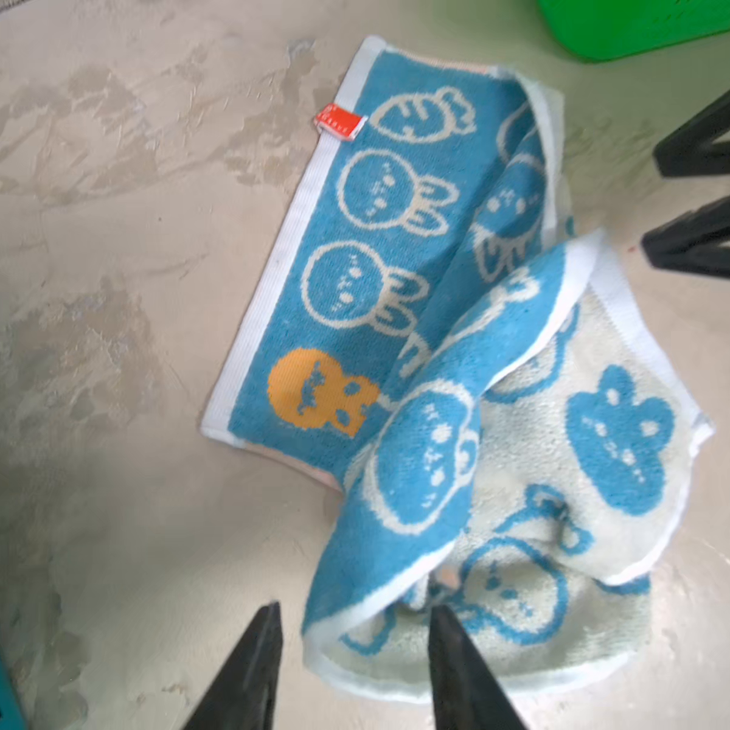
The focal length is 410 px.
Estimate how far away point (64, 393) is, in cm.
21.5
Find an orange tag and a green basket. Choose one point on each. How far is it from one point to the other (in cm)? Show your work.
Orange tag: pixel (336, 120), depth ≈ 24.6 cm
Green basket: pixel (604, 28), depth ≈ 24.1 cm
Difference in the image plane ≈ 16.6 cm
Depth difference = 24.6 - 24.1 = 0.5 cm
Total distance = sqrt(difference in the image plane^2 + depth difference^2) = sqrt(16.6^2 + 0.5^2) = 16.6 cm
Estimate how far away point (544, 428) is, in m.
0.170
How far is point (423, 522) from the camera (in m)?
0.136
